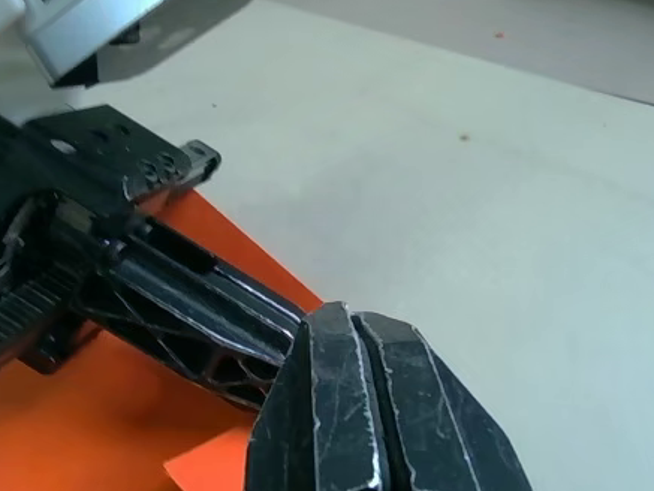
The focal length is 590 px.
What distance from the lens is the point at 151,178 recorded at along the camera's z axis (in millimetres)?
147

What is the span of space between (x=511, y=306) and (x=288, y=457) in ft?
0.422

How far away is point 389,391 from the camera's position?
2.75 inches

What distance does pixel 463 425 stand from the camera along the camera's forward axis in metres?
0.066

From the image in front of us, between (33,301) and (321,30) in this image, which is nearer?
(33,301)

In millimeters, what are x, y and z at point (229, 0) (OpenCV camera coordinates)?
(-22, -54, 129)

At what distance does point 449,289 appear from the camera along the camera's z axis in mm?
184

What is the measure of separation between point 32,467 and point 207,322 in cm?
6.6

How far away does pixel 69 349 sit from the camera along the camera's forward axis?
0.149 meters

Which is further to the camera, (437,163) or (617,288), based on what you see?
(437,163)

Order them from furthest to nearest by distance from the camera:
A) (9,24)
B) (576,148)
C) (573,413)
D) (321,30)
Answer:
(321,30) > (576,148) > (573,413) > (9,24)

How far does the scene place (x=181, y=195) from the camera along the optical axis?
0.584 feet

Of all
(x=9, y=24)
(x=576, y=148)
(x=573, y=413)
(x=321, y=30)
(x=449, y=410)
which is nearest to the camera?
(x=449, y=410)

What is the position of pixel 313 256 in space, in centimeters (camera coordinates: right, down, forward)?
(-0.5, 0.4, 20.2)

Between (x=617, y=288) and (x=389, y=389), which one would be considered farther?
(x=617, y=288)

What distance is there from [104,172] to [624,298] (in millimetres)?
149

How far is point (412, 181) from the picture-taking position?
8.89 inches

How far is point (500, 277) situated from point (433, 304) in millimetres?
24

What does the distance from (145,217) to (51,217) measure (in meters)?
0.022

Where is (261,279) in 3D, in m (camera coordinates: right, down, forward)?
(-0.021, 0.011, 0.182)

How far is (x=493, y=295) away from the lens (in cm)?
18.0

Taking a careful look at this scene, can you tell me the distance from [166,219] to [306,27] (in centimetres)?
18.6

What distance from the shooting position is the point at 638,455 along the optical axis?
13.8 centimetres
